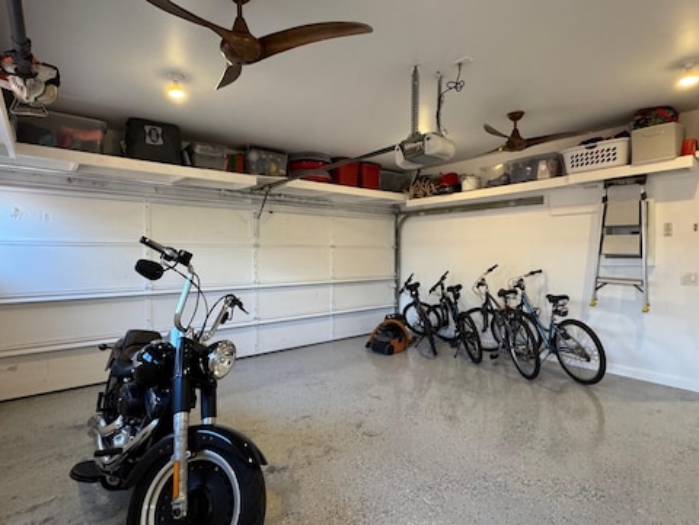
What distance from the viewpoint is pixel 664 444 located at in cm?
271

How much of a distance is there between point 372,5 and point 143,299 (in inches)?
146

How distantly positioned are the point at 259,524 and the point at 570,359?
4056 millimetres

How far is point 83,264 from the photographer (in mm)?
3848

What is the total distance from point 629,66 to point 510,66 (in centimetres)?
87

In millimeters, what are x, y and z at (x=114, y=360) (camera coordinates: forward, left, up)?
(2257, 1388, -580)

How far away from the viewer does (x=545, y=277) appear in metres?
4.75

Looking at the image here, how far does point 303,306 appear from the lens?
5.55 meters

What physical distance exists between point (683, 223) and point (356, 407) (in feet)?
11.9

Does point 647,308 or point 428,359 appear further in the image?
point 428,359

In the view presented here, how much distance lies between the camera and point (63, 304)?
12.4 feet

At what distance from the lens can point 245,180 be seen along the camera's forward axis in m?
4.22

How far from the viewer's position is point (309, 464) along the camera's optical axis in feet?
8.01

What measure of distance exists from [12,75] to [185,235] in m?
2.78

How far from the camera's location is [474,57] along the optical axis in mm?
2634

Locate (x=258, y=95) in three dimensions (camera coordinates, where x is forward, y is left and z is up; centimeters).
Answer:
(324, 77, 141)

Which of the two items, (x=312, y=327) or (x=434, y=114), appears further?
(x=312, y=327)

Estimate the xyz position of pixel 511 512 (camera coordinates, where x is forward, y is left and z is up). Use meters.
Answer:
(1.99, -0.84, -1.30)

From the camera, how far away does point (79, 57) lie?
258cm

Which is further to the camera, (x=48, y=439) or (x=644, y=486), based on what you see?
(x=48, y=439)

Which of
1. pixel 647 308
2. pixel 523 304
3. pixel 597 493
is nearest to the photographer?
pixel 597 493

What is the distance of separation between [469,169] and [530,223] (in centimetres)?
126

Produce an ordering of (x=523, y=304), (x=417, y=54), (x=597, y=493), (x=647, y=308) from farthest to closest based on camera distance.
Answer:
(x=523, y=304)
(x=647, y=308)
(x=417, y=54)
(x=597, y=493)
